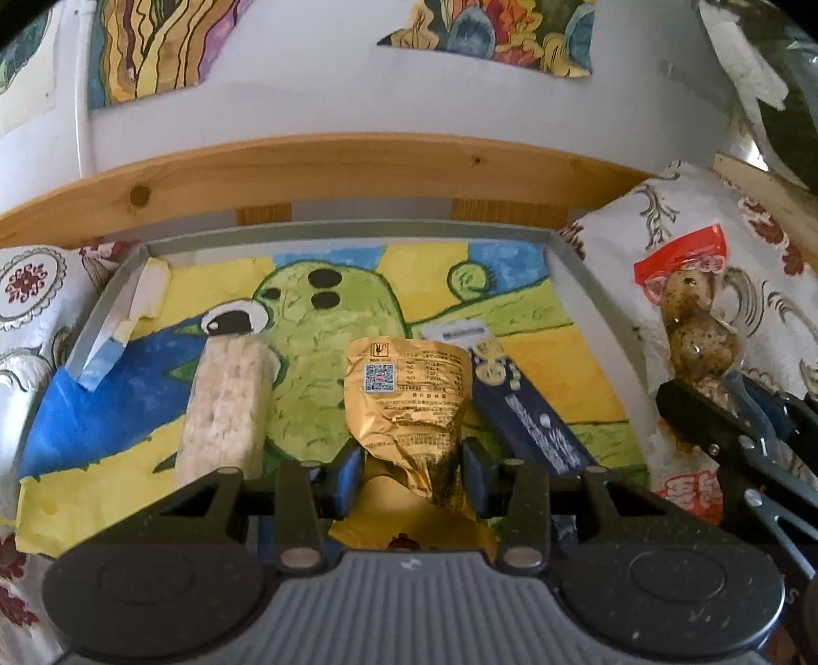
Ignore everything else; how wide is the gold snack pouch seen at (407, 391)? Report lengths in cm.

Probably around 4.6cm.

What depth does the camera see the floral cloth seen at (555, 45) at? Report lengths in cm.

About 27.8cm.

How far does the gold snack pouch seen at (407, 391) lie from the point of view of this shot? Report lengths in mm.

About 154mm.

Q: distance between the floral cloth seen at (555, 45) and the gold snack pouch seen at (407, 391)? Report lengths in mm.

It comes to 396mm.

